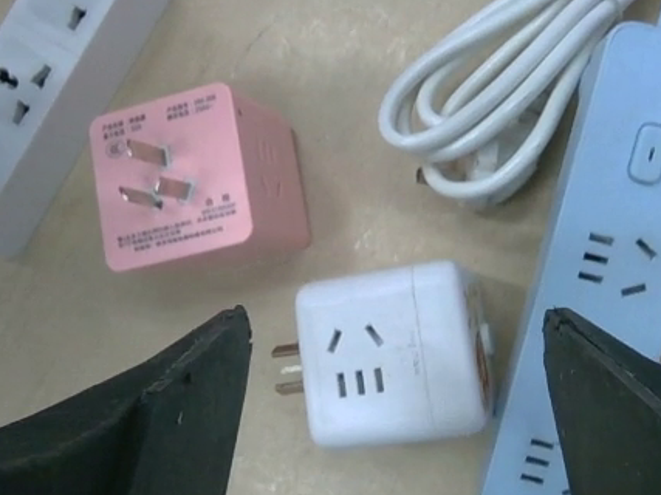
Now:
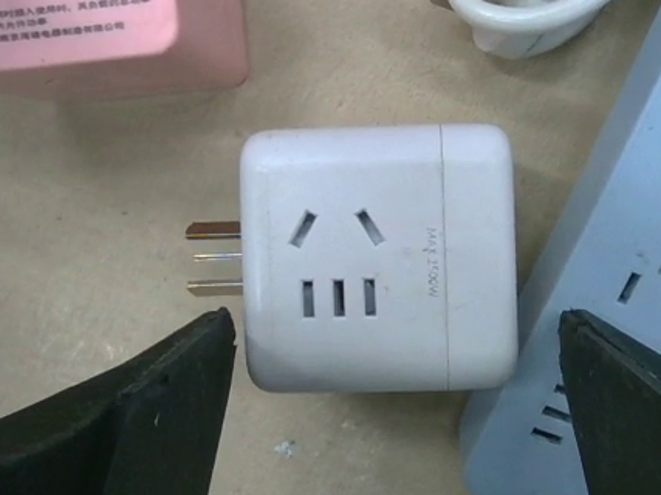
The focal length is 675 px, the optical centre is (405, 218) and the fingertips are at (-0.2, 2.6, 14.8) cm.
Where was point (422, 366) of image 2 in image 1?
[416, 421]
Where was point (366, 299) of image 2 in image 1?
[376, 381]
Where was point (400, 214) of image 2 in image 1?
[391, 324]
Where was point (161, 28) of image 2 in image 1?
[244, 227]
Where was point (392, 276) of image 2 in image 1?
[391, 364]
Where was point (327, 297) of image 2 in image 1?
[353, 383]
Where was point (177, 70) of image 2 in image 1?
[258, 248]
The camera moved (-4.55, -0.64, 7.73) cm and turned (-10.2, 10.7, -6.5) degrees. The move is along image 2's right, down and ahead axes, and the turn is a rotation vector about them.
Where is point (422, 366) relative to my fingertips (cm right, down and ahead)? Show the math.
Match in image 1: (416, 421)
Lens distortion: small
With the camera's turn undone = (416, 421) rotated by (10.2, -10.7, 6.5) degrees = (275, 290)
Shift in x = 275 - 422 = -147 px
Pixels from centre = 275 - 405 = -130 px
Depth = (focal length * move right - pixels from centre * move ahead) / shift = (675 * (-4.55) - (-130) * 7.73) / (-147) = (-3071.25 - (-1004.9)) / (-147) = -2066.35 / (-147) = 14.1 cm
Right of the camera = (x - centre x) * depth / focal length = (422 - 405) * 14.1 / 675 = 0.4 cm
Down from the camera = (y - centre y) * depth / focal length = (366 - 218) * 14.1 / 675 = 3.1 cm
Offset = (right, down, depth) - fingertips = (0.4, 3.1, 14.1) - (-0.2, 2.6, 14.8) = (0.6, 0.5, -0.7) cm
Between the fingers? yes
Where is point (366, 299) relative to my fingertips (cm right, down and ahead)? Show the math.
Match in image 1: (376, 381)
Lens distortion: small
With the camera's turn undone = (376, 381) rotated by (10.2, -10.7, 6.5) degrees = (238, 249)
Shift in x = 238 - 366 = -128 px
Pixels from centre = 238 - 405 = -167 px
Depth = (focal length * move right - pixels from centre * move ahead) / shift = (675 * (-4.55) - (-167) * 7.73) / (-128) = (-3071.25 - (-1290.91)) / (-128) = -1780.34 / (-128) = 13.9 cm
Right of the camera = (x - centre x) * depth / focal length = (366 - 405) * 13.9 / 675 = -0.8 cm
Down from the camera = (y - centre y) * depth / focal length = (299 - 218) * 13.9 / 675 = 1.7 cm
Offset = (right, down, depth) - fingertips = (-0.8, 1.7, 13.9) - (-0.2, 2.6, 14.8) = (-0.6, -0.9, -0.9) cm
Between the fingers? maybe
